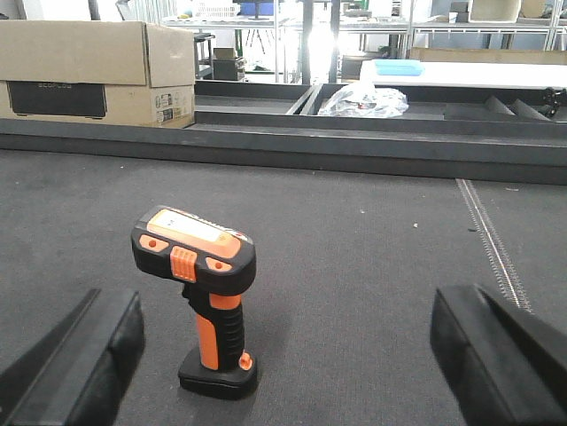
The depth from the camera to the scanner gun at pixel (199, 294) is 15.3 inches.
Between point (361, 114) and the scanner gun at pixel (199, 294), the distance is 50.8 inches.
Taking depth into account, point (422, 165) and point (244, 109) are 37.7 inches apart.
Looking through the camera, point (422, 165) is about 35.5 inches away.
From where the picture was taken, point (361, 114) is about 61.7 inches away.
